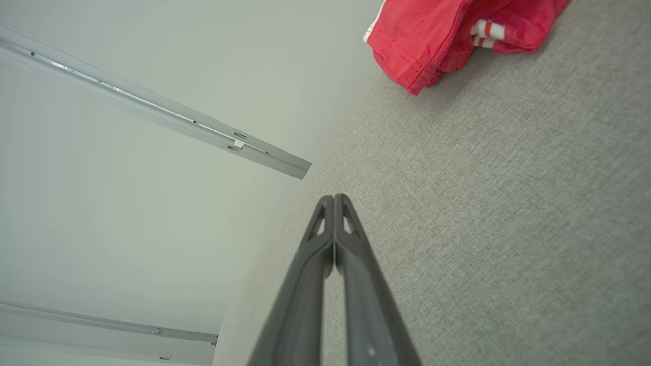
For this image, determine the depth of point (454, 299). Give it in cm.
14.5 centimeters
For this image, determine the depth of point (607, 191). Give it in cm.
10.5 centimeters
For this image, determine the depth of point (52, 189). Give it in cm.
72.2 centimeters
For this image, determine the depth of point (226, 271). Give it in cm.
101.2 centimeters
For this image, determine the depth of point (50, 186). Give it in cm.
71.4 centimeters
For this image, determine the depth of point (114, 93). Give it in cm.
60.7 centimeters
